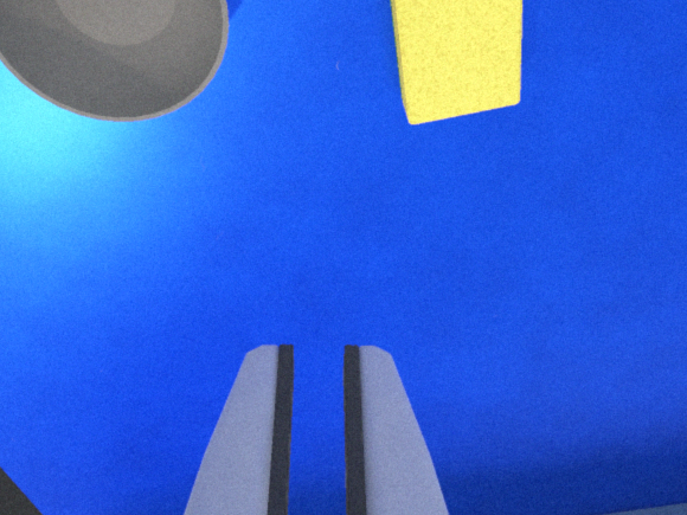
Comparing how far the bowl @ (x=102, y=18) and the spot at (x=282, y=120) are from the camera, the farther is the spot at (x=282, y=120).
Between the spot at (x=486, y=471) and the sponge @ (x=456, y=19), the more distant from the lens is the spot at (x=486, y=471).
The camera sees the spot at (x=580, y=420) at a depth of 0.733 m.
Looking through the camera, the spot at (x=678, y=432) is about 0.773 m away.
